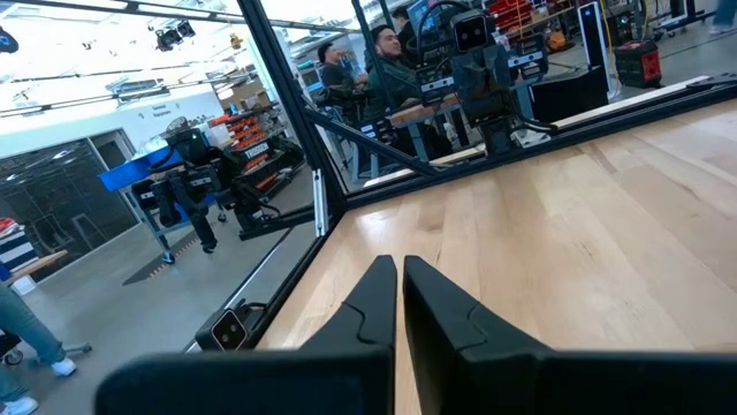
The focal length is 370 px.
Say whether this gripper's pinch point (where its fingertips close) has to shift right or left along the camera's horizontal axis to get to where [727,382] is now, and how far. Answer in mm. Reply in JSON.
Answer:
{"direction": "right", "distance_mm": 23}

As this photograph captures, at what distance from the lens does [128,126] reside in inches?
199.49

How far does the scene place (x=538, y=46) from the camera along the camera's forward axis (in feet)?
1.85

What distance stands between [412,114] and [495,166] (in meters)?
1.21

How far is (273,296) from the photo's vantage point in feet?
1.80

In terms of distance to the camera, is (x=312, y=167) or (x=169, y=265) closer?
(x=312, y=167)

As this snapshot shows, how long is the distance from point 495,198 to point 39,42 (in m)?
6.09

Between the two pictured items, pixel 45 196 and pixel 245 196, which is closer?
pixel 245 196

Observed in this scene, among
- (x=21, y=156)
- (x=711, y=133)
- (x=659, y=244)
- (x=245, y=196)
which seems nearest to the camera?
(x=659, y=244)

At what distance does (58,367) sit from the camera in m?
2.65

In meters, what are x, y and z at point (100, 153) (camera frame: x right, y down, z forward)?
(-3.560, -0.722, 4.943)

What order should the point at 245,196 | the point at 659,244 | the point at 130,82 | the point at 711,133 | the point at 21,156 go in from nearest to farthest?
1. the point at 659,244
2. the point at 711,133
3. the point at 245,196
4. the point at 21,156
5. the point at 130,82

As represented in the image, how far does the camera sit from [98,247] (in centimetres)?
508.9

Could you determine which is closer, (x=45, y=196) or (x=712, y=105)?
(x=712, y=105)

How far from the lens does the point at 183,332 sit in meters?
2.46

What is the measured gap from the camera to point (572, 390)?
3.5 centimetres

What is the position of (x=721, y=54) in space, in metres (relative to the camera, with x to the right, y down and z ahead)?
(3.139, -1.346, 3.246)

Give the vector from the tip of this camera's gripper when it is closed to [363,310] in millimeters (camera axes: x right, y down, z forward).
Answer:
(-11, 1, -39)

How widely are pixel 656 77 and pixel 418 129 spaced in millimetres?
2810

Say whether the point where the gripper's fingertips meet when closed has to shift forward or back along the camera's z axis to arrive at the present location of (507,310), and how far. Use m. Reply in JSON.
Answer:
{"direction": "forward", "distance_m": 0.238}

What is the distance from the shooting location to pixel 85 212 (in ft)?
15.94

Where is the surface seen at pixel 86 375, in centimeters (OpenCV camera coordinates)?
(-185.1, 111.3, 243.8)

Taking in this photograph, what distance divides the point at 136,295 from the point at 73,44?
352.0 cm

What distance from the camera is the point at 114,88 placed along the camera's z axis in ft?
16.26

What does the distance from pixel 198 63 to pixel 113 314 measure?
3655 millimetres

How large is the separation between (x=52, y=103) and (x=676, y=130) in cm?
613.3

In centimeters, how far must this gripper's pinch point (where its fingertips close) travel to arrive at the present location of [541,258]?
34.4
